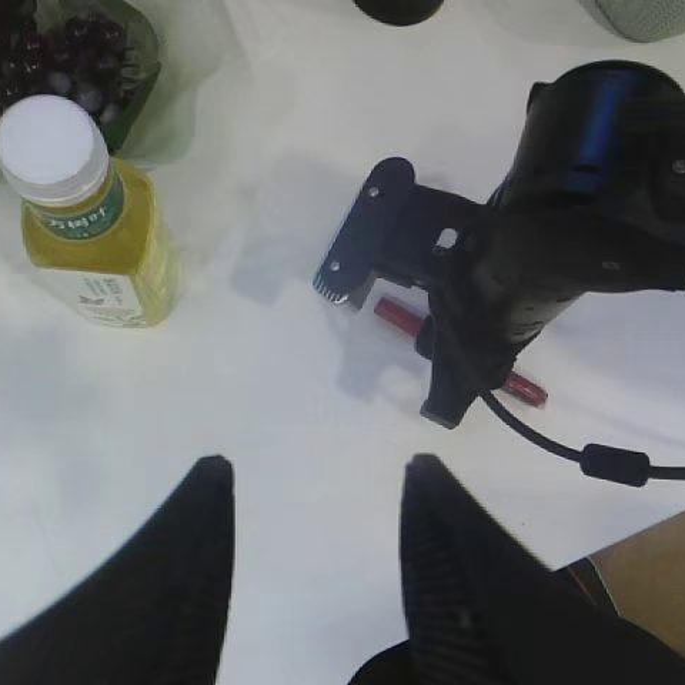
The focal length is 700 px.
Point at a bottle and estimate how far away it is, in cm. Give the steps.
Position in the image: (94, 231)
Endpoints: (22, 233), (153, 191)
Apparent size = √((153 - 22)² + (233 - 191)²) = 138 px
Real size ≈ 6.5 cm
Distance from the camera = focal length · real size / apparent size = 700 · 6.5 / 138 = 33.0 cm
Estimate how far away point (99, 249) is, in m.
0.332
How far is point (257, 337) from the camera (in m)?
0.472
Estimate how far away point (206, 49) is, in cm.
46.6
